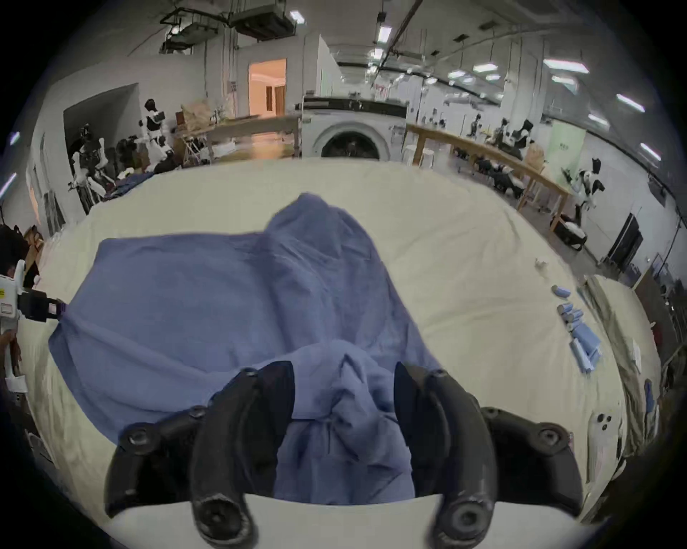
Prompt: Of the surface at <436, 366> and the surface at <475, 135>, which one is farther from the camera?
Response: The surface at <475, 135>

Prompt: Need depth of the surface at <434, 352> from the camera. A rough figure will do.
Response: 19 cm

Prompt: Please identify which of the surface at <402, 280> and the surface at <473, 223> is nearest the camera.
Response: The surface at <402, 280>

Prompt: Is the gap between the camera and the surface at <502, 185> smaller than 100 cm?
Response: Nope

